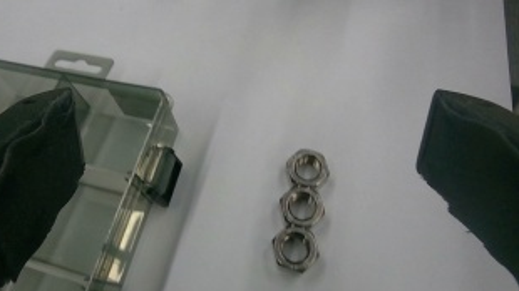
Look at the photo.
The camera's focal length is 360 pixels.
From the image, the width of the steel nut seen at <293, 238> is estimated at 2.1 centimeters.
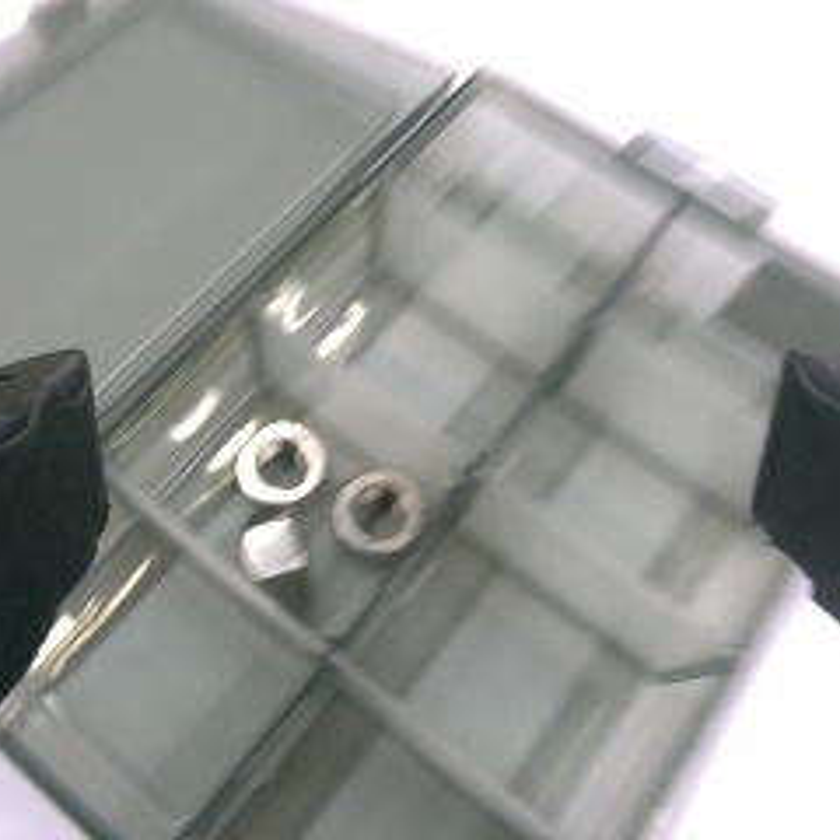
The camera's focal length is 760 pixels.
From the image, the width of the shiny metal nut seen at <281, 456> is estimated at 2.2 centimeters.
